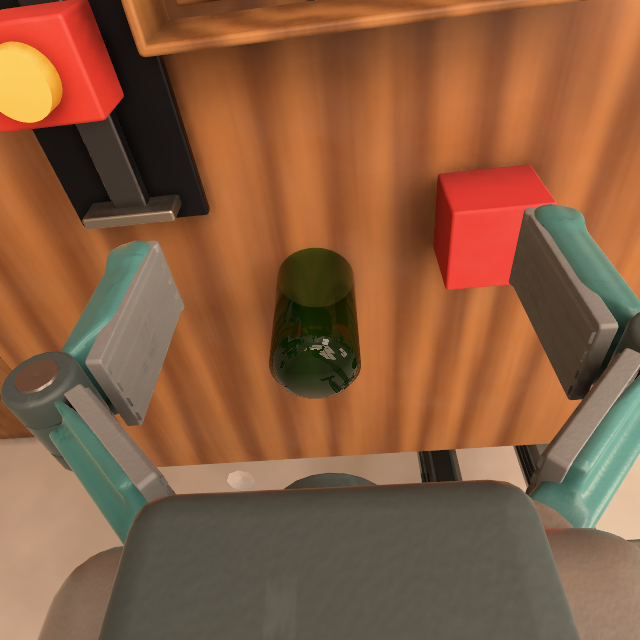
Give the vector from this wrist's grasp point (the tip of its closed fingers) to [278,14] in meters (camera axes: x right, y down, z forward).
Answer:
(-0.026, -0.131, 0.097)

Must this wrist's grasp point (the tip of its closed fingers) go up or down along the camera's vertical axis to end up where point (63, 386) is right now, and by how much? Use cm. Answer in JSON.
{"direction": "down", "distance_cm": 3.0}

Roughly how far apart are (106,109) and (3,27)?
0.048 m

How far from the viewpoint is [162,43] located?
0.218 metres

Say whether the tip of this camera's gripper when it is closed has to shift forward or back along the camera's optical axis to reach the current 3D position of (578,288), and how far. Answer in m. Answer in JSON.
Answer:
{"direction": "back", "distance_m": 0.036}

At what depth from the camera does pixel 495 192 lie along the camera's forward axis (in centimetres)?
29.0

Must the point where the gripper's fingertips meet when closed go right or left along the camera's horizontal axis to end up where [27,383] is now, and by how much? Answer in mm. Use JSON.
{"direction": "left", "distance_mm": 63}

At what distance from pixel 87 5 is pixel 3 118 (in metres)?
0.066

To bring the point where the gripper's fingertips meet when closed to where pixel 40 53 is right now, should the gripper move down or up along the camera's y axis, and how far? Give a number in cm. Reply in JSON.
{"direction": "up", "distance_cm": 9.9}

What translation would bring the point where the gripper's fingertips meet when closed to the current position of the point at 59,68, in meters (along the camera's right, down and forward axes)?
(-0.122, -0.095, 0.079)

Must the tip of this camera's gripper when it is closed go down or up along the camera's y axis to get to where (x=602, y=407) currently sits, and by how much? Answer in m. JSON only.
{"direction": "down", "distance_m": 0.032}

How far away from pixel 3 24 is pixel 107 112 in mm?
49

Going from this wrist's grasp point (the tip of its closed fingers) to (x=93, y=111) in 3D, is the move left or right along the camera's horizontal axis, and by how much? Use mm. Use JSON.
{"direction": "left", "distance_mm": 113}

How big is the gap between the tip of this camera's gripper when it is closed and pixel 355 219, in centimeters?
21.2

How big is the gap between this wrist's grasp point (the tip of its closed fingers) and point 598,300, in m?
0.065

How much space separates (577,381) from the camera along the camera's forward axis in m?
0.103

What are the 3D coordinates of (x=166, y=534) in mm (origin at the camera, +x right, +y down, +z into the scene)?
(-11, 16, 35)

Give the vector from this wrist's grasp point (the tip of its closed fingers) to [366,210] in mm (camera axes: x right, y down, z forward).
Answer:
(27, -59, 199)

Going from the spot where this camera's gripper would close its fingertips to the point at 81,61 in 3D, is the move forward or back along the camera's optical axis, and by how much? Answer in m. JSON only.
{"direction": "forward", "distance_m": 0.078}

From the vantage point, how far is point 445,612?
3.0 centimetres
